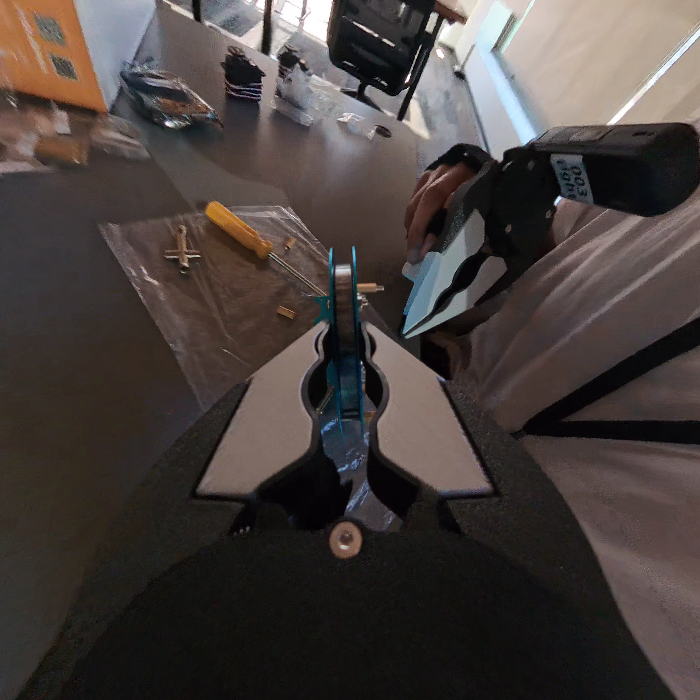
* **farther of the brass standoff at (x=369, y=288) and the blue disc assembly at (x=342, y=288):** The brass standoff
* **estimated 3D distance, the blue disc assembly at (x=342, y=288) to the brass standoff at (x=369, y=288):** 2.4 in
* **measured depth of the yellow-handled screwdriver at (x=238, y=234):** 10.5 in
* **camera proximity the cross wrench at (x=182, y=253) vs the dark table at (x=76, y=341):** The dark table
* **the surface at (x=244, y=583) distance from lens:** 1.8 in
* **greater camera distance (the surface at (x=73, y=155), the surface at (x=5, y=442)):** The surface at (x=73, y=155)
* **the yellow-handled screwdriver at (x=238, y=234)–the dark table at (x=76, y=341) distance:** 5.8 in
